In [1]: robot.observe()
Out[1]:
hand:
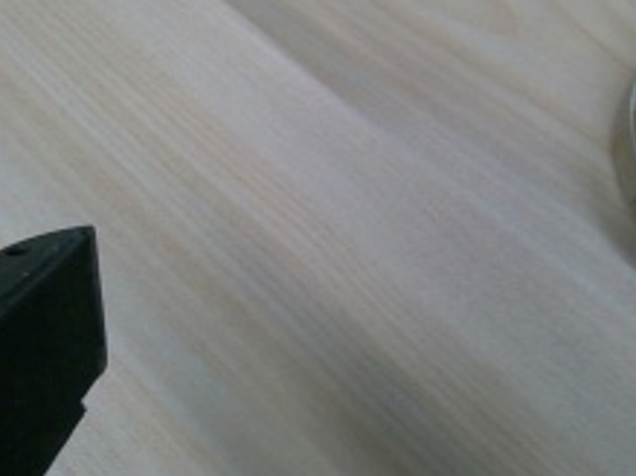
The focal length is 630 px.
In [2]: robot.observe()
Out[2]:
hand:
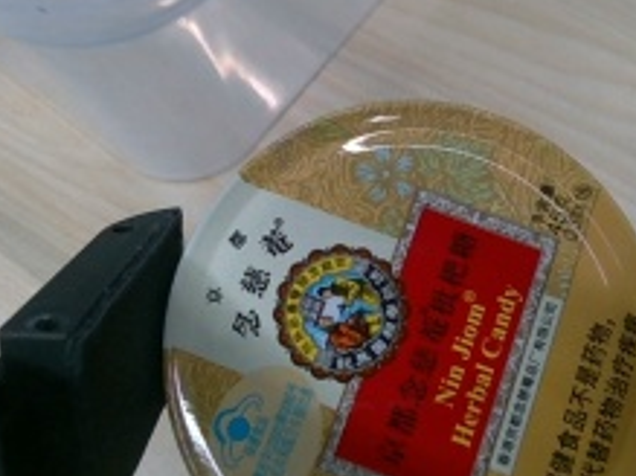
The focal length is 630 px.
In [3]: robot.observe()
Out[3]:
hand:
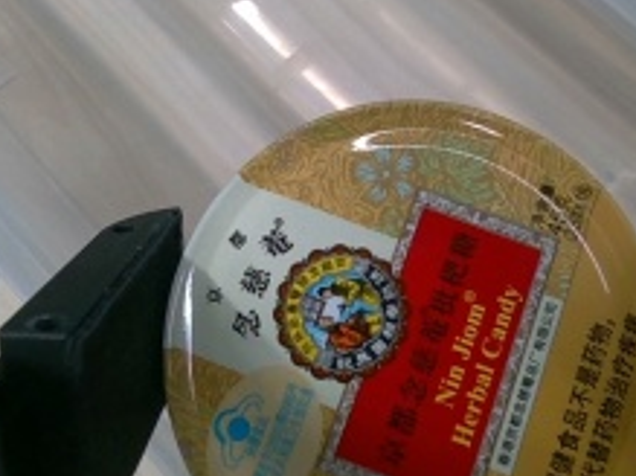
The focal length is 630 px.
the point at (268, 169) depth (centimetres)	7.6
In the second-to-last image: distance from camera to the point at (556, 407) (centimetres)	7.2
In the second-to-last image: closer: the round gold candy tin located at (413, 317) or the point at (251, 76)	round gold candy tin located at (413, 317)
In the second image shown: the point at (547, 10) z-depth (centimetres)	22.3
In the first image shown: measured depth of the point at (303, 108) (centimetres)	16.4
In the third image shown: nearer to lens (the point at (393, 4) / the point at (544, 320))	point at (544, 320)
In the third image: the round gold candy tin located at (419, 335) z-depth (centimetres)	7.4
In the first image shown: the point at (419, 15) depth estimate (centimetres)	17.0
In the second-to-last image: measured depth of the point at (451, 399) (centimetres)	7.3
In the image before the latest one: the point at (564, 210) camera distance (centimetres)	7.5
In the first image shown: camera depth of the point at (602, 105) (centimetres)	16.1
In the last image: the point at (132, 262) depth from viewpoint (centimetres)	7.8
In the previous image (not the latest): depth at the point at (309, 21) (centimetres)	22.2
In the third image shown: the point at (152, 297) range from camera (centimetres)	8.1
